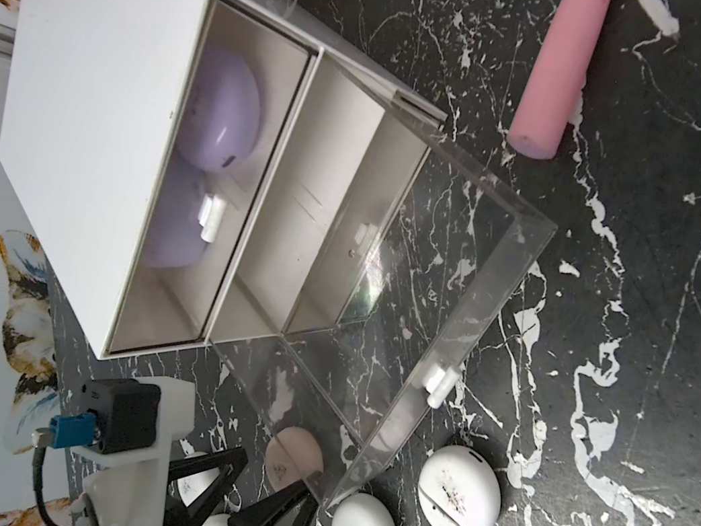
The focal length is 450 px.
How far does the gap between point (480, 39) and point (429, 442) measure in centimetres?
22.2

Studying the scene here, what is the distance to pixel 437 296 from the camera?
269 mm

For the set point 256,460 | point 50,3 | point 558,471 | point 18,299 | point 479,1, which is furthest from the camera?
point 18,299

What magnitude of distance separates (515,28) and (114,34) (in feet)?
0.622

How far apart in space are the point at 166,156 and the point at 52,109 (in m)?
0.113

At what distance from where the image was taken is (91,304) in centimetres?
23.3

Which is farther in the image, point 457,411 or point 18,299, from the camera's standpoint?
point 18,299

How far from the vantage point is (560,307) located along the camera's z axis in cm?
21.6

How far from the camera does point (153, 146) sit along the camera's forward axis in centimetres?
20.1

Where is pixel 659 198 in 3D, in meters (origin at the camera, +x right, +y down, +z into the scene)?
(0.140, -0.028, 0.186)

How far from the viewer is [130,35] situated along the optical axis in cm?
21.6

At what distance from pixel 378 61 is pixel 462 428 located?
0.219 metres

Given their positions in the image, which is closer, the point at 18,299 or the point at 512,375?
the point at 512,375

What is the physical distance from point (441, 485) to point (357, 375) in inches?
3.79

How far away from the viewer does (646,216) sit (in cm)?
19.0

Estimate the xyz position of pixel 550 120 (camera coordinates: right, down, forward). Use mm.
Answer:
(94, -63, 205)

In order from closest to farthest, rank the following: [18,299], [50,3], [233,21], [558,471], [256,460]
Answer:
[233,21] → [558,471] → [50,3] → [256,460] → [18,299]

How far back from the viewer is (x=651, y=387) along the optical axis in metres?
0.185

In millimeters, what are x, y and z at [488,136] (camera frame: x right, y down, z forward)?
(78, -65, 247)

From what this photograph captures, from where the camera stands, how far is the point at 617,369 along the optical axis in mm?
196

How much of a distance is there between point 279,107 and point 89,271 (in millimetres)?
115

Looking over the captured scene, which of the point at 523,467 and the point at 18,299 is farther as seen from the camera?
the point at 18,299

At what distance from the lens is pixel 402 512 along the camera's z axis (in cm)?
28.6
